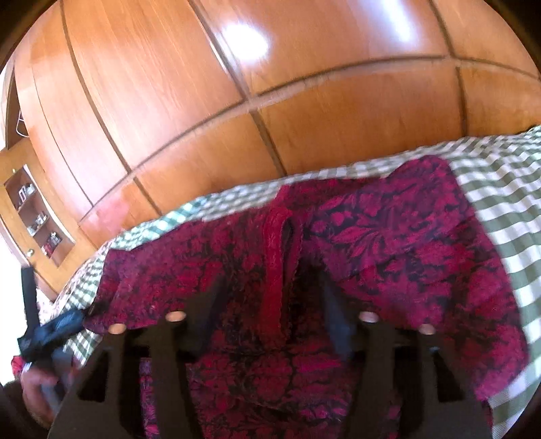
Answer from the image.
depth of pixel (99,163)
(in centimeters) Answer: 46.3
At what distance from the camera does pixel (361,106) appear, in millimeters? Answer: 282
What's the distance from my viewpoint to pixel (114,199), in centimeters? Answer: 55.1
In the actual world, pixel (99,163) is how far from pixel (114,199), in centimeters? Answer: 13.6
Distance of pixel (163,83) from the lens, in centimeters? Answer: 29.9
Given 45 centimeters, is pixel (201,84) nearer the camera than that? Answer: yes
